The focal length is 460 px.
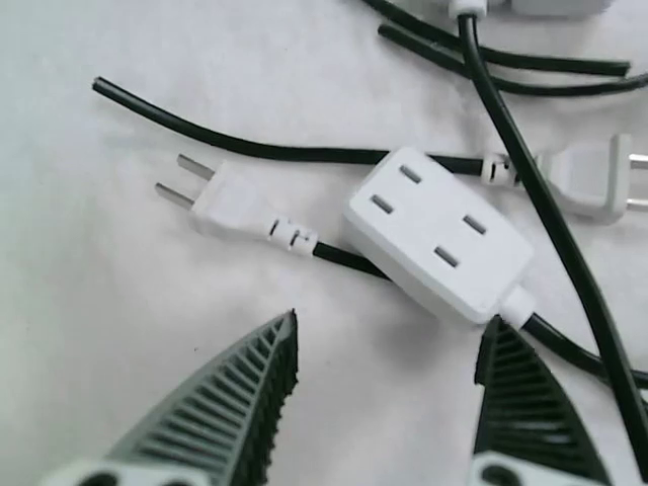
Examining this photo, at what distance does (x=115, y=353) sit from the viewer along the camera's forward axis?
14.1cm

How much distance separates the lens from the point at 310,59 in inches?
5.55

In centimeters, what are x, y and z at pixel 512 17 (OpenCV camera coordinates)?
(5.8, -6.4, 13.5)

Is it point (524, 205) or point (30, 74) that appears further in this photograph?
point (30, 74)

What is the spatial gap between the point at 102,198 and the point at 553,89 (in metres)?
0.14

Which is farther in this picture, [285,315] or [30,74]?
[30,74]

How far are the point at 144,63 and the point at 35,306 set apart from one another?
0.08 m

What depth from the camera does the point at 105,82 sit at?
141mm

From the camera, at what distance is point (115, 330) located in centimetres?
14.2

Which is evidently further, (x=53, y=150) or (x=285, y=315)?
(x=53, y=150)

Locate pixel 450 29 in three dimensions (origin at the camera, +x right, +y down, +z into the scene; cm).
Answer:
(4.1, -6.2, 13.7)

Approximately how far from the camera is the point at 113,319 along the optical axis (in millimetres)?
142

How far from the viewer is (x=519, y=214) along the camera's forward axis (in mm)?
130

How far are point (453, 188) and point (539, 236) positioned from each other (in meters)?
0.03

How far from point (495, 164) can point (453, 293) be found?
44mm

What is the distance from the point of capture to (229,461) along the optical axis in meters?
0.08

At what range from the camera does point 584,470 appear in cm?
7.6
